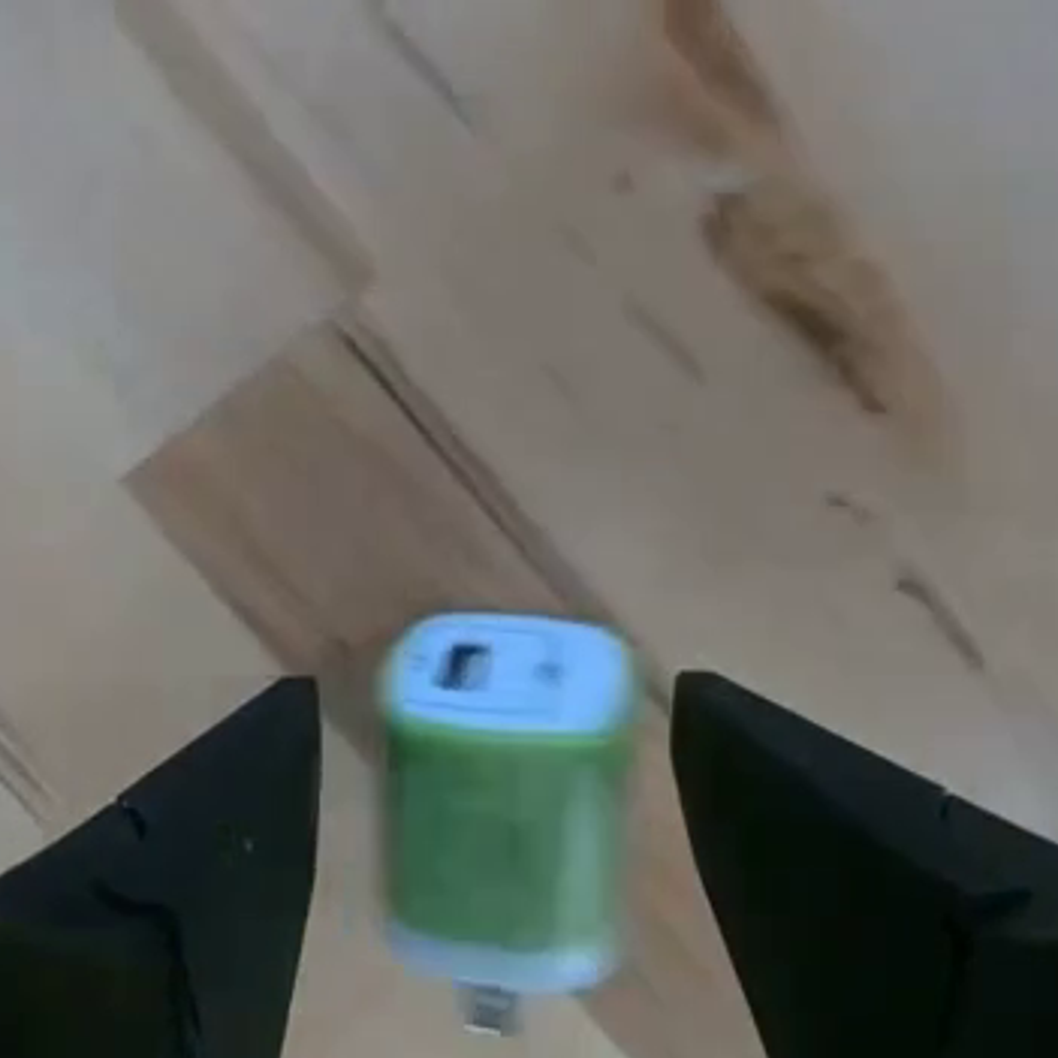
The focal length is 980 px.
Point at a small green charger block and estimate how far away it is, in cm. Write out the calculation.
Location: (507, 688)
Edge pixels: (507, 616), (507, 993)
Size in the image = 993 - 616 = 377 px
Physical size: about 4.2 cm
Depth = focal length * physical size / size in the image = 980 * 4.2 / 377 = 10.9 cm
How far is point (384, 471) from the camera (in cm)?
12.1
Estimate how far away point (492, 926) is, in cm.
10.7
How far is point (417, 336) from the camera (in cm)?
11.4
